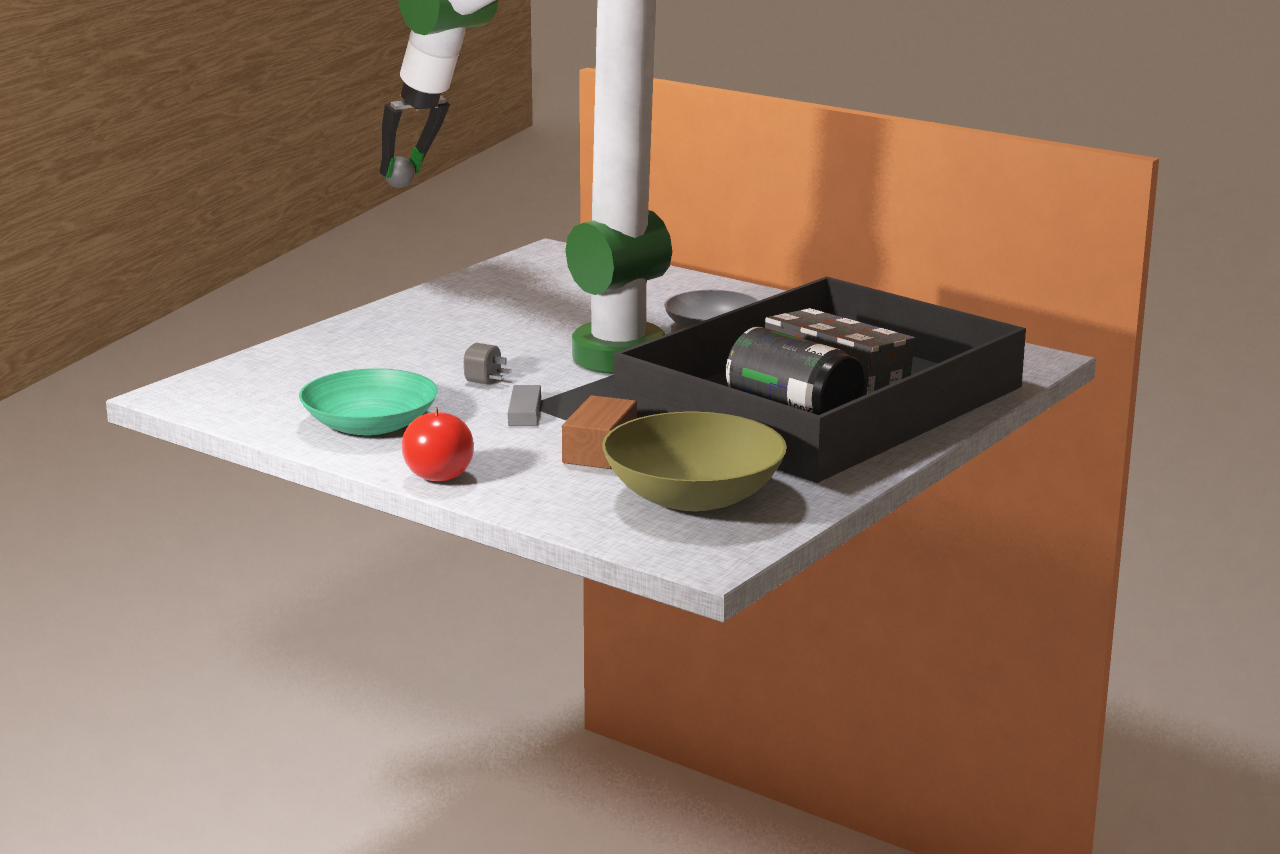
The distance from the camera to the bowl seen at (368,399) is 2.46 m.
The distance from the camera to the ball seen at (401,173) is 2.85 m.
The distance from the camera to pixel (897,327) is 2.62 m.
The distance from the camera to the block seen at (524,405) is 2.42 m.
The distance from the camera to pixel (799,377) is 2.36 m.
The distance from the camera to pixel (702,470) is 2.27 m.
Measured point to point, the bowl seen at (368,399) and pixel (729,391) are 0.44 m apart.
